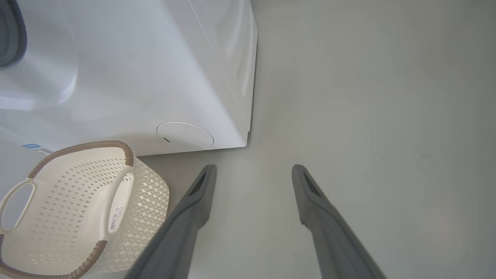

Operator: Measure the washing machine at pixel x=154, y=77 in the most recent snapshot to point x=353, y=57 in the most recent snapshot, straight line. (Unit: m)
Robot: 0.425
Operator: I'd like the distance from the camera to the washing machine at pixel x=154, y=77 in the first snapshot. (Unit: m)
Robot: 0.242
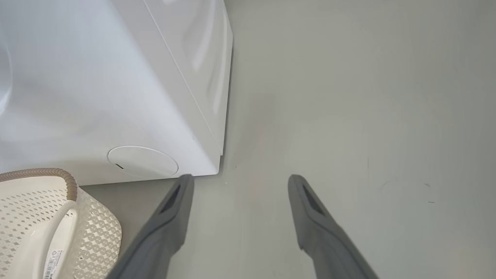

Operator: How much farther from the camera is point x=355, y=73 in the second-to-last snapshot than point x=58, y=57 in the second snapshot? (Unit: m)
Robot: 0.207
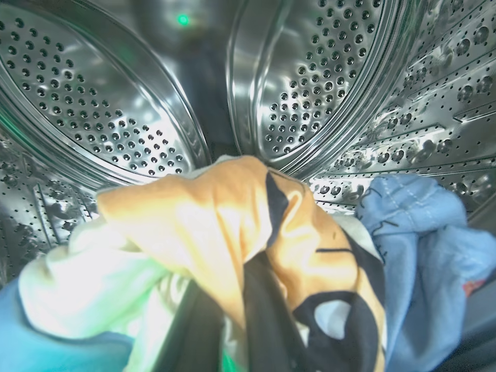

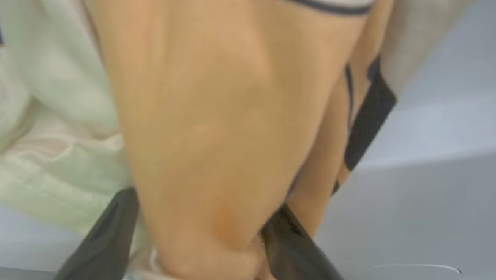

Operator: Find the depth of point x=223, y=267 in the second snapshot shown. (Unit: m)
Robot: 0.330
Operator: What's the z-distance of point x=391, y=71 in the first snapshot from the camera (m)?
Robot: 0.387
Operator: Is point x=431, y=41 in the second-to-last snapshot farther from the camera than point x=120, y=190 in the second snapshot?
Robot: nope
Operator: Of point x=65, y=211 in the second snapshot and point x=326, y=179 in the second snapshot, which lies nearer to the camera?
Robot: point x=65, y=211 in the second snapshot
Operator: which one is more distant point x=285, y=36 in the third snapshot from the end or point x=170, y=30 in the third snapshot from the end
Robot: point x=285, y=36 in the third snapshot from the end
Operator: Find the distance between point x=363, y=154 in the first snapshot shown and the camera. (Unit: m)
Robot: 0.327
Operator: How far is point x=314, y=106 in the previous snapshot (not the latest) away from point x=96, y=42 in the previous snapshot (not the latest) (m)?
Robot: 0.285
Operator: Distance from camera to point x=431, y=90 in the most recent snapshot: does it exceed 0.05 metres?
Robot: yep
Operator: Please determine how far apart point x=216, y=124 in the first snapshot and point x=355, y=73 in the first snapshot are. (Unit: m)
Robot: 0.321
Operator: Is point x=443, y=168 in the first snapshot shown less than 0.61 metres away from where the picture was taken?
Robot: yep
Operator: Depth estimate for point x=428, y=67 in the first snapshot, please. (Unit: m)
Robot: 0.367
